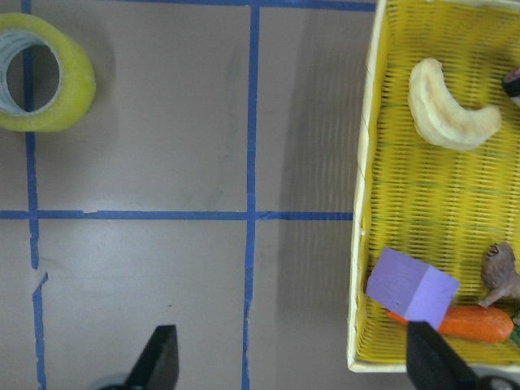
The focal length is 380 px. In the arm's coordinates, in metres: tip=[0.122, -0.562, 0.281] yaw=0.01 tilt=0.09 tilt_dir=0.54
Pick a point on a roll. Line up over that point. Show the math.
Roll: at (22, 30)
Where the gripper would land: (256, 231)
Error right in the picture: about -0.221 m
Error up in the picture: about 0.209 m
Picture right, in the arm's axes = (cos(yaw), sin(yaw)) = (cos(0.01), sin(0.01)) = (1.000, 0.010)
Picture up, in the arm's axes = (-sin(yaw), cos(yaw)) = (-0.010, 1.000)
Move = error right * picture right + error up * picture up = -0.221 * (1.000, 0.010) + 0.209 * (-0.010, 1.000) = (-0.223, 0.207) m
Goal = tip + move = (0.122, -0.562) + (-0.223, 0.207) = (-0.101, -0.355) m
Length of the move = sqrt((-0.223)^2 + 0.207^2) = 0.304 m
Lined up to begin with (within 0.02 m)? 0.304 >= 0.02, so no
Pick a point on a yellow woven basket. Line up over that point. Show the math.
Yellow woven basket: at (435, 203)
Where the gripper would land: (256, 231)
Error right in the picture: about 0.211 m
Error up in the picture: about 0.028 m
Picture right, in the arm's axes = (cos(yaw), sin(yaw)) = (cos(0.01), sin(0.01)) = (1.000, 0.010)
Picture up, in the arm's axes = (-sin(yaw), cos(yaw)) = (-0.010, 1.000)
Move = error right * picture right + error up * picture up = 0.211 * (1.000, 0.010) + 0.028 * (-0.010, 1.000) = (0.211, 0.030) m
Goal = tip + move = (0.122, -0.562) + (0.211, 0.030) = (0.333, -0.532) m
Length of the move = sqrt(0.211^2 + 0.030^2) = 0.213 m
Lined up to begin with (within 0.02 m)? 0.213 >= 0.02, so no
